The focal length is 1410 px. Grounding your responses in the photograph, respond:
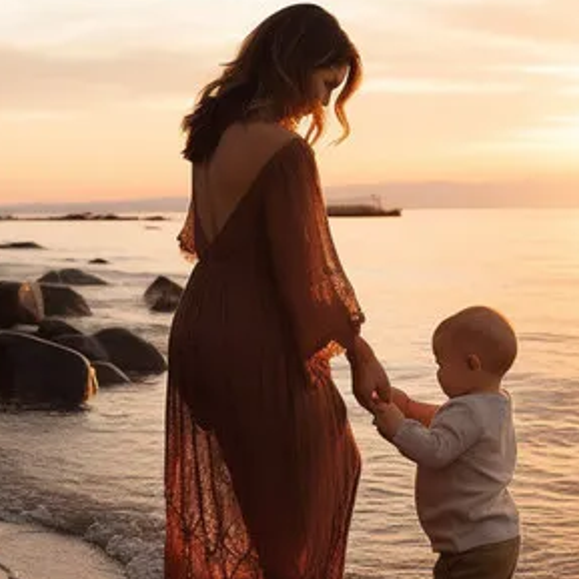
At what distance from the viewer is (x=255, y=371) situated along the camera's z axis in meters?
5.24

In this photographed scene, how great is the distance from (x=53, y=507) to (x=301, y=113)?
15.4 feet

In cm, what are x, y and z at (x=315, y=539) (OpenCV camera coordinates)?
(10, 96, 537)

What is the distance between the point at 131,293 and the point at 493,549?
28390mm

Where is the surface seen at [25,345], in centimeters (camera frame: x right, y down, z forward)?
(-269, 58, 1452)

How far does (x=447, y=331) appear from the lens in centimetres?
544

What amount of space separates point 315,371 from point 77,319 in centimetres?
1951

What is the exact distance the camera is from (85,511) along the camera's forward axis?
29.6ft

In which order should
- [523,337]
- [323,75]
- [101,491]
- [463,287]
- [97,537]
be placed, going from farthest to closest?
[463,287]
[523,337]
[101,491]
[97,537]
[323,75]

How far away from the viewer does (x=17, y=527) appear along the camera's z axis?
8422 millimetres

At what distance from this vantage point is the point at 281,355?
526 centimetres

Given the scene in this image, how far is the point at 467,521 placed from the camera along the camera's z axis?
5.37 metres

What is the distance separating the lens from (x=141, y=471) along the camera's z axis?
1066 centimetres

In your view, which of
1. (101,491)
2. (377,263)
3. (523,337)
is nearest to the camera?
(101,491)

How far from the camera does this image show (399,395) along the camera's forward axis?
553cm

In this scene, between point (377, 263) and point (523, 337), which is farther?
point (377, 263)

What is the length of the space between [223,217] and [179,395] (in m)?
0.72

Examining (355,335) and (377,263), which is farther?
(377,263)

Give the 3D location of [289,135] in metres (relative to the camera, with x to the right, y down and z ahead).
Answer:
(0.00, -0.56, 5.13)

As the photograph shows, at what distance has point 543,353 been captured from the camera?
70.1 feet

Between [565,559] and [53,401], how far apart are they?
23.1ft

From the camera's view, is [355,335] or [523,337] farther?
[523,337]

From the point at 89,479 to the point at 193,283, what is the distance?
17.0 ft
